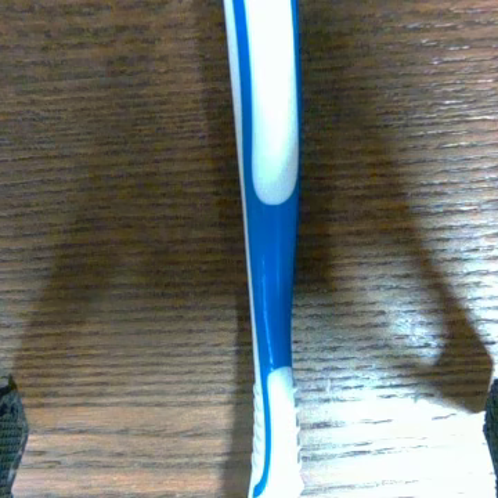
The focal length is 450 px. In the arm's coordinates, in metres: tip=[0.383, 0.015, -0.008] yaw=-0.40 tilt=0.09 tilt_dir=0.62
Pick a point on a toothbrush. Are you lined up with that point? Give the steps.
Toothbrush: at (260, 20)
Where the gripper would land: (237, 401)
Offset right in the picture ≈ 0.002 m
Offset up in the picture ≈ 0.074 m
Picture right, in the arm's axes = (cos(yaw), sin(yaw)) = (cos(-0.40), sin(-0.40)) = (0.921, -0.389)
Picture up, in the arm's axes = (-sin(yaw), cos(yaw)) = (0.389, 0.921)
Move = offset right · picture right + offset up · picture up = 0.002 · (0.921, -0.389) + 0.074 · (0.389, 0.921) = (0.031, 0.067) m
Target = tip + move = (0.383, 0.015) + (0.031, 0.067) = (0.414, 0.082) m
Length of the move = √(0.031² + 0.067²) = 0.074 m
Lined up (within 0.02 m)? 0.074 ≥ 0.02, so no
